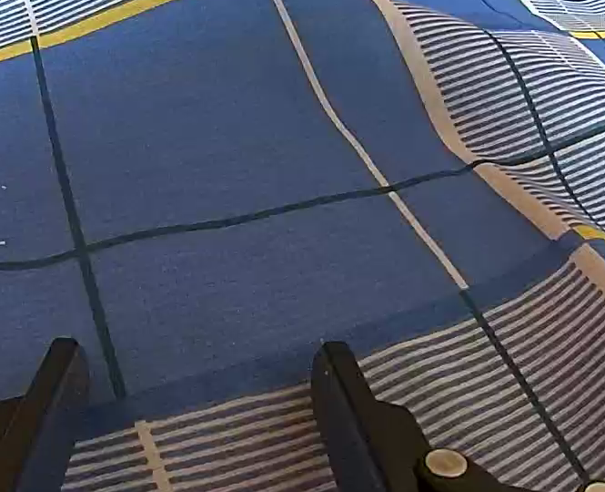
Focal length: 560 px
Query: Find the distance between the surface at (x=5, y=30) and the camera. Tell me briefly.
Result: About 193 mm from the camera.
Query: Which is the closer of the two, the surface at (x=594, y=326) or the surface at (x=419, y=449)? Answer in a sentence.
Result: Pretty sure it's the surface at (x=419, y=449).
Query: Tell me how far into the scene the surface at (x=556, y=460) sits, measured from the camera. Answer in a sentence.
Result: The surface at (x=556, y=460) sits about 122 mm away.
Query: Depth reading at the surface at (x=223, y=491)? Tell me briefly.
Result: 105 mm or so.
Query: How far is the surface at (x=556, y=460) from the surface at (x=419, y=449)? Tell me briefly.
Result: Roughly 62 mm in a straight line.
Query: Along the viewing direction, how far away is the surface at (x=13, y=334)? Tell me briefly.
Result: About 118 mm.
